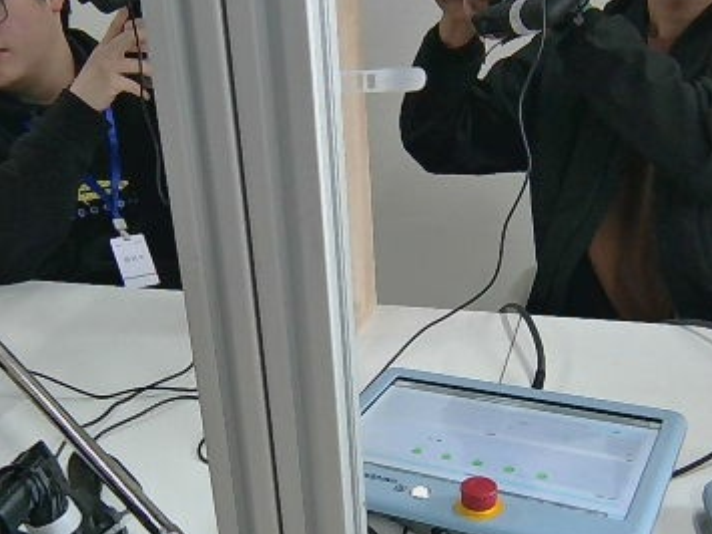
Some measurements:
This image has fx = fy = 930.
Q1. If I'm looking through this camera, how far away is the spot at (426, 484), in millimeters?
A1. It's 766 mm away.

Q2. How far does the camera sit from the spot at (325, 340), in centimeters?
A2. Around 36.1 cm.

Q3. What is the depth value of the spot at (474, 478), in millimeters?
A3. That's 731 mm.

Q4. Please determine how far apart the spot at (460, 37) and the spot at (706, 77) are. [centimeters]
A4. Estimated: 32.8 cm.

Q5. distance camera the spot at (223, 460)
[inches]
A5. Somewhere near 15.7 in.

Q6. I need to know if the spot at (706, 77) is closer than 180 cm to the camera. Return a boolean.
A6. true

